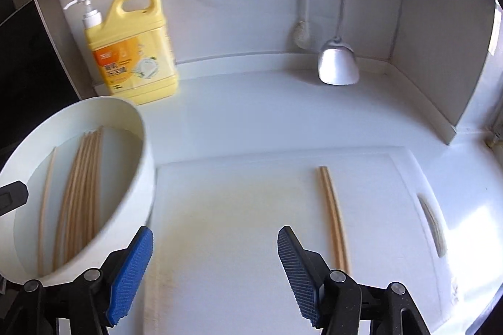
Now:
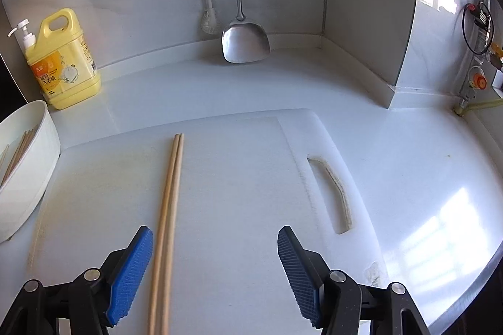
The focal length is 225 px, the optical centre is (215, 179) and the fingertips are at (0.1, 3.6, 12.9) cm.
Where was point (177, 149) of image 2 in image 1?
[330, 185]
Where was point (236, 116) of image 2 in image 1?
[359, 150]
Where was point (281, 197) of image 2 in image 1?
[409, 231]
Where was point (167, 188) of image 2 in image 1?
[334, 227]
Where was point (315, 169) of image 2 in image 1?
[421, 205]
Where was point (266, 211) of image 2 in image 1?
[403, 244]
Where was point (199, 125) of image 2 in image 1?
[330, 157]
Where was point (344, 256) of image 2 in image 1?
[442, 274]
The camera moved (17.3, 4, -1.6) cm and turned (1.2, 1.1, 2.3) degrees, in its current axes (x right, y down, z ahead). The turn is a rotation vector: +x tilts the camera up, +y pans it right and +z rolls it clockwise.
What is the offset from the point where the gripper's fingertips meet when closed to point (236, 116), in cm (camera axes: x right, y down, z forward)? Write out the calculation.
In image 1: (359, 150)
Lens distortion: too large to triangulate
Depth by eye ≈ 29.2 cm
Right of the camera ≈ 2.8 cm
Down from the camera ≈ -8.4 cm
From the fingertips = (right, down, depth) − fingertips = (2.8, -8.4, 29.2) − (0.1, 3.6, 12.9) = (2.7, -12.0, 16.3) cm
Is that point where the fingertips would close? no
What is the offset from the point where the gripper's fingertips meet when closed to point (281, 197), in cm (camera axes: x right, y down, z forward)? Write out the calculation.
In image 1: (409, 231)
Lens distortion: too large to triangulate
Depth by eye ≈ 21.1 cm
Right of the camera ≈ 6.4 cm
Down from the camera ≈ 1.8 cm
From the fingertips = (right, down, depth) − fingertips = (6.4, 1.8, 21.1) − (0.1, 3.6, 12.9) = (6.3, -1.8, 8.2) cm
Is that point where the fingertips would close? no
